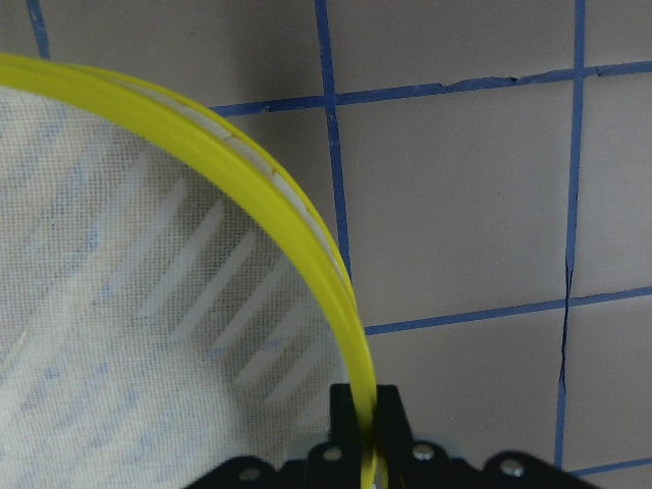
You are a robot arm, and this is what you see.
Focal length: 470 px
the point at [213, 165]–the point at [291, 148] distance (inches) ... 12.9
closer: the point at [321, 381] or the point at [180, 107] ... point at [180, 107]
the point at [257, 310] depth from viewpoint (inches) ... 7.0
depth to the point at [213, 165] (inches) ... 4.6
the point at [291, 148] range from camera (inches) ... 17.3
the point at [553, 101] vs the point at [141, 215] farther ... point at [553, 101]
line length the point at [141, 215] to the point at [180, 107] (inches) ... 2.2
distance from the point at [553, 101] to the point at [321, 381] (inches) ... 15.5
